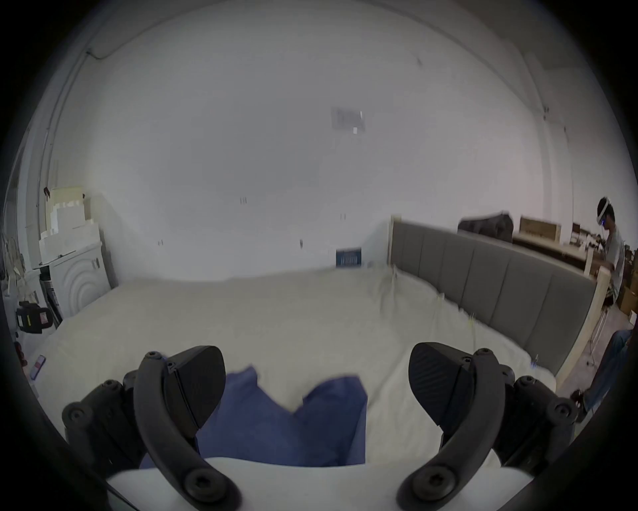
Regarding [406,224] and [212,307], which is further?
[406,224]

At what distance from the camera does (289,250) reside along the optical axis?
1.167 m

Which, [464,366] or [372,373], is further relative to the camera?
[372,373]

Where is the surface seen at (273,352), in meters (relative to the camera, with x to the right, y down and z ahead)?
(-0.136, 0.287, 0.505)

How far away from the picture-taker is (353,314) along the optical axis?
0.685m

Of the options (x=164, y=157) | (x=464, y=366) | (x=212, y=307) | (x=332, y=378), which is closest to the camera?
(x=464, y=366)

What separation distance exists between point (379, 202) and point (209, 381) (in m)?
1.287

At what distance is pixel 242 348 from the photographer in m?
0.512

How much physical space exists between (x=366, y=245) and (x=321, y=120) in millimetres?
872

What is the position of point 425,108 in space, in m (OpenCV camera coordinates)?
(0.848, -1.176, 1.051)

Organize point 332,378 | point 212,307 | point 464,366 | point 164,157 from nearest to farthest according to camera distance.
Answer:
point 464,366, point 332,378, point 212,307, point 164,157

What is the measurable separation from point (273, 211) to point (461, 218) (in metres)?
1.582

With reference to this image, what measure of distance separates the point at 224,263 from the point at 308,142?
916 mm

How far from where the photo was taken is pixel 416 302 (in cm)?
70.9

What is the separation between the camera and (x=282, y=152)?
1.008m

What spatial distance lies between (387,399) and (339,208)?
103.3 centimetres

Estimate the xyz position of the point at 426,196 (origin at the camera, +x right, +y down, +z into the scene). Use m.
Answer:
(0.821, -0.456, 1.248)

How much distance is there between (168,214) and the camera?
37.65 inches

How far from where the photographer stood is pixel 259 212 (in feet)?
3.526

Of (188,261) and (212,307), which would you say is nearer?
(212,307)

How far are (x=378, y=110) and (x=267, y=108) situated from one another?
0.743 m

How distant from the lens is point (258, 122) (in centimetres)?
92.5

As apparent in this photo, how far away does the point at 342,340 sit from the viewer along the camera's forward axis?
0.558m
